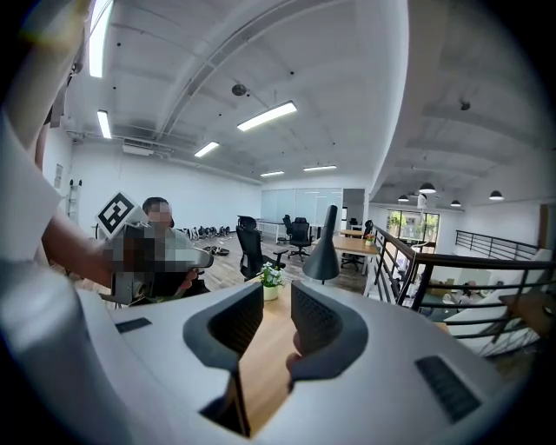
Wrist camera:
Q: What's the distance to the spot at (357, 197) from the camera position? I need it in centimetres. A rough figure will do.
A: 475
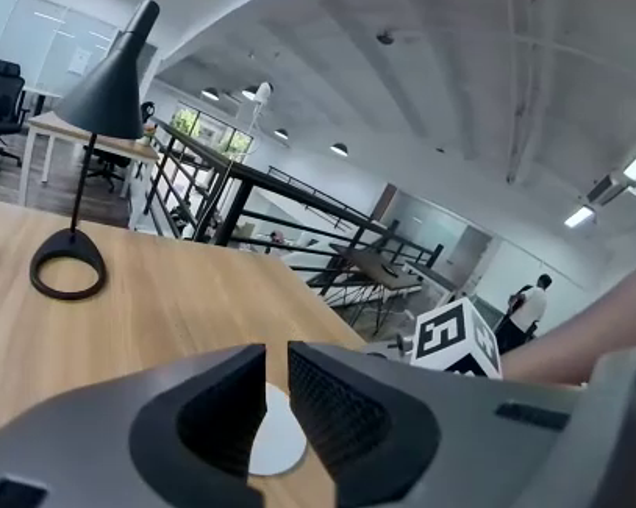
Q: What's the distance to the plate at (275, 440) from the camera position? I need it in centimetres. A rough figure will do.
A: 29
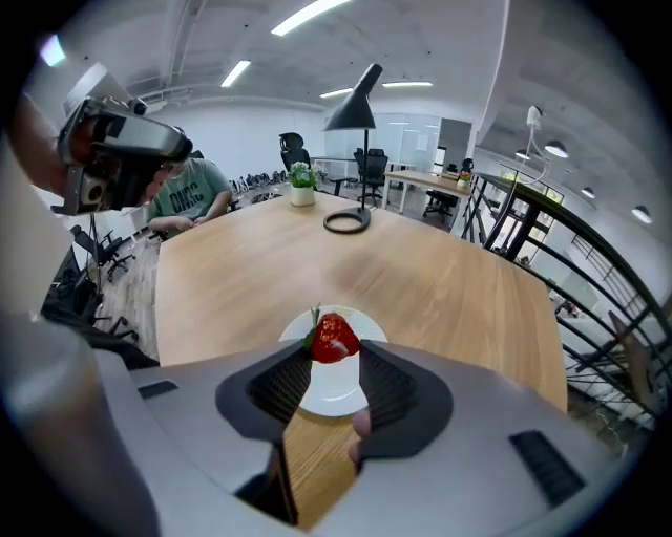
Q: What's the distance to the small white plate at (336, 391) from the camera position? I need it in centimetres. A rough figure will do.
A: 16
